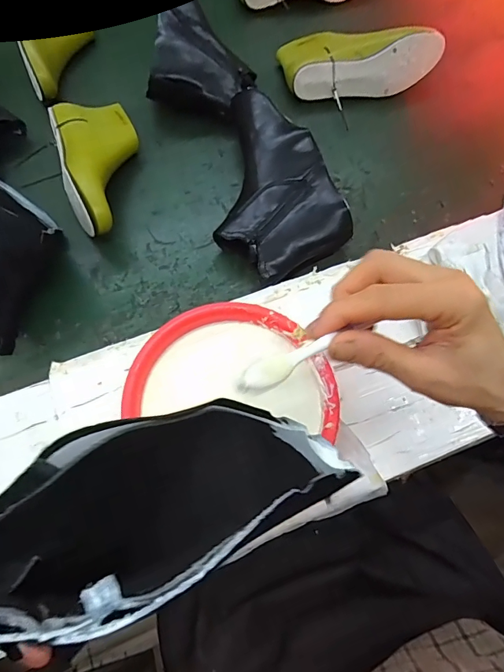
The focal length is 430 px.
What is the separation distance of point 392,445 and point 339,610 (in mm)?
173

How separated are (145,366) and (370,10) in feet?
2.76

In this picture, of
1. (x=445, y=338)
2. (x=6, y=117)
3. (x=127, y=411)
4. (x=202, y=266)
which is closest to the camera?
(x=445, y=338)

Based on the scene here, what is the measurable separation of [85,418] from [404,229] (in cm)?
46.4

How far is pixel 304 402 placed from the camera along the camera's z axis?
0.41 m

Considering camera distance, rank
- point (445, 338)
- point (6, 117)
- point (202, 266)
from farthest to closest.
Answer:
point (6, 117), point (202, 266), point (445, 338)

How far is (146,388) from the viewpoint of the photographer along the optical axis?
0.40 meters

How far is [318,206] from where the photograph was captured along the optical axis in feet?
1.73

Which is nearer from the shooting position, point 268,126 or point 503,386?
point 503,386

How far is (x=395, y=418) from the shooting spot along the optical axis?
455 mm

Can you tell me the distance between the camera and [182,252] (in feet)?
1.86

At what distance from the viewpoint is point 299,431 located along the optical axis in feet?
0.84

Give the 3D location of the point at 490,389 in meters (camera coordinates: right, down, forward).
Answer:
(0.140, 0.031, 0.251)

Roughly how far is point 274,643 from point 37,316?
0.45 metres

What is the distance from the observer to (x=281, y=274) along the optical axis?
0.52 metres

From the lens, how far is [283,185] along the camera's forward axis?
1.791 feet

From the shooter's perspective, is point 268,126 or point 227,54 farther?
point 227,54

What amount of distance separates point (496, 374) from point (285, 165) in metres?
0.40

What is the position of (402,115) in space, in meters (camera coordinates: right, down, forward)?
(0.250, -0.367, 0.711)

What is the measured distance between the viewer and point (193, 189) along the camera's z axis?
611 mm

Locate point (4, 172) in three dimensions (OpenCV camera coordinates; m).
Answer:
(-0.360, -0.238, 0.622)

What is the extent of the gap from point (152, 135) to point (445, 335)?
559 millimetres

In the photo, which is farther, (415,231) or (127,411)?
(415,231)
